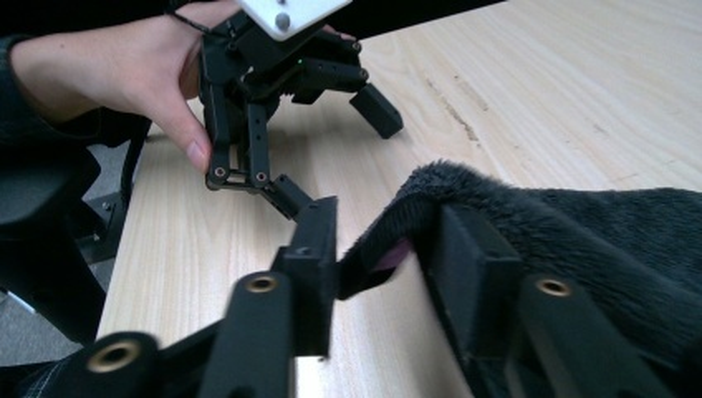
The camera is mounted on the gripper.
> From where this photo was taken, how far away is the point at x=353, y=77?
Options: 253mm | 156mm
253mm
> At what distance from the camera does the point at x=250, y=232 appear?
Options: 515mm | 238mm
238mm
> Quick one: depth of the point at x=677, y=20?
Options: 1295mm | 318mm | 508mm | 811mm
318mm
> Identify whichever of the point at x=588, y=133 and the point at x=616, y=186 lies farther from the camera.
Options: the point at x=588, y=133 | the point at x=616, y=186
the point at x=588, y=133
> i need the depth for the point at x=668, y=165
Options: 92mm | 338mm | 219mm | 142mm
219mm
> Where along the depth axis is the point at x=626, y=116, counting from the camera?
Options: 977mm | 495mm | 127mm | 251mm
251mm
> Any idea how far the point at x=677, y=20 is from the point at x=250, y=232?
Options: 408mm | 676mm
408mm
